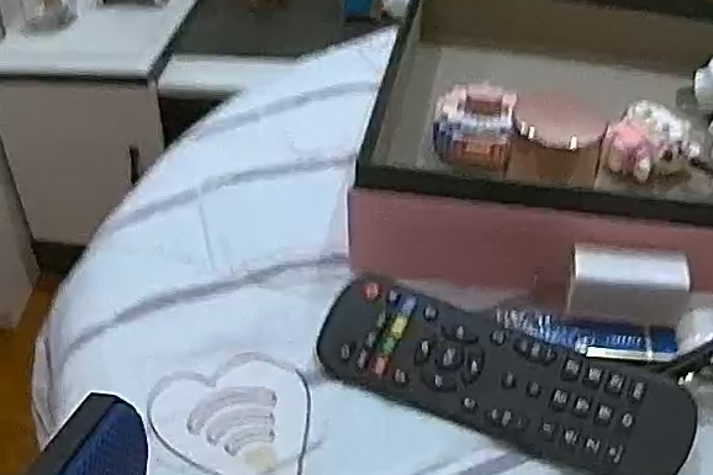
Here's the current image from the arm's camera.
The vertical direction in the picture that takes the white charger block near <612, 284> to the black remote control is down.
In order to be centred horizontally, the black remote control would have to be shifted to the left.
